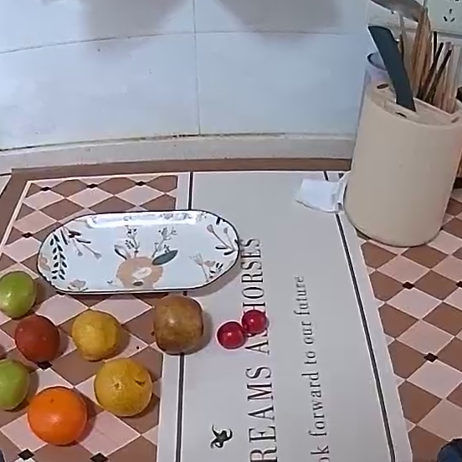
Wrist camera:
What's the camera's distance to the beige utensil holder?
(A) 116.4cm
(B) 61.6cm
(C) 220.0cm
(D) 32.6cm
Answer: (B) 61.6cm
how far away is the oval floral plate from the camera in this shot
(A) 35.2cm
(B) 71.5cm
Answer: (B) 71.5cm
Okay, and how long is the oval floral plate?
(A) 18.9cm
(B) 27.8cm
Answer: (B) 27.8cm
